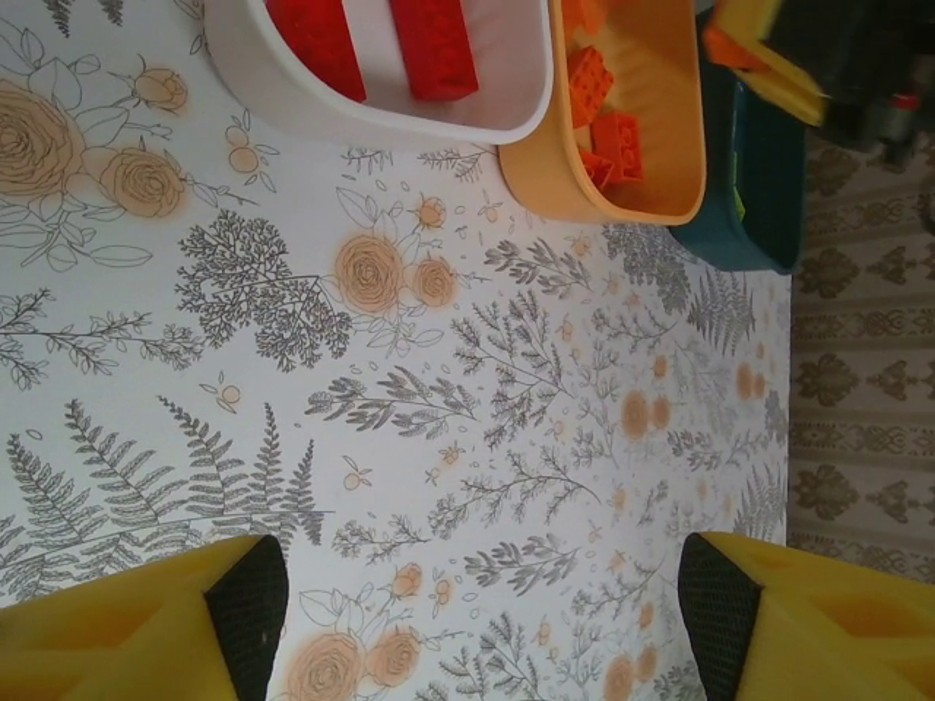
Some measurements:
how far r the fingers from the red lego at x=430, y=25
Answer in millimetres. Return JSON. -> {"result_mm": 283}
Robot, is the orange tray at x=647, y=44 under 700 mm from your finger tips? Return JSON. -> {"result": true}
